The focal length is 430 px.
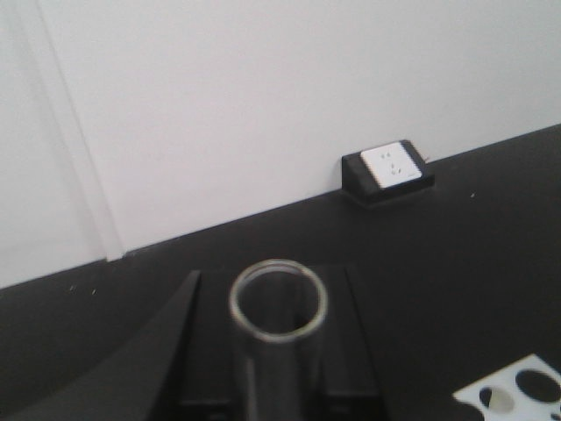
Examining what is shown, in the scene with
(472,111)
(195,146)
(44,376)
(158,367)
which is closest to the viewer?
(158,367)

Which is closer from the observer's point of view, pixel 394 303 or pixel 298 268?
pixel 298 268

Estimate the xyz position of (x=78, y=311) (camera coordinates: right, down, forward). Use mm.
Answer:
(-267, 166, 603)

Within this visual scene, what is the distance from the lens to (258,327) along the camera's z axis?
0.280ft

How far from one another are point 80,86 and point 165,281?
30.4 cm

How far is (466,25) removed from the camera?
2.660ft

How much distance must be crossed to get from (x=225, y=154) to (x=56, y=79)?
0.27 m

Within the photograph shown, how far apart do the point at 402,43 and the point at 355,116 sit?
15.0 cm

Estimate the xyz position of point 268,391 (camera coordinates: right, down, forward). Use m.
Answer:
(-0.001, 0.038, 0.083)

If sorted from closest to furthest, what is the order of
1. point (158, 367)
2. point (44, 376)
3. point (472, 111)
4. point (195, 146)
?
point (158, 367), point (44, 376), point (195, 146), point (472, 111)

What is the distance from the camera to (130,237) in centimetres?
72.0

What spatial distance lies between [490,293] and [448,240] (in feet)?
0.40

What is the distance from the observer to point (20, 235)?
2.145 feet

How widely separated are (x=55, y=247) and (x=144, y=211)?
0.14m

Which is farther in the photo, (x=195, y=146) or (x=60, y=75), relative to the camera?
(x=195, y=146)

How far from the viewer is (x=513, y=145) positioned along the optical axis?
92.8cm

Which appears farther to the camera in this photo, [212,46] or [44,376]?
[212,46]

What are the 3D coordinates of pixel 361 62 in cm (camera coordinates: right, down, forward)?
(15.7, -22.5, 75.9)

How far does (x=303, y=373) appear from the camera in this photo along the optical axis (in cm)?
8.4

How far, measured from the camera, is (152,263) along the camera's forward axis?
68.7 centimetres

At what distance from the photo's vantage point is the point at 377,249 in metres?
0.66

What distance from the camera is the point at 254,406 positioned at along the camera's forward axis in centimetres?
8.3

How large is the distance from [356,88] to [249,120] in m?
0.21
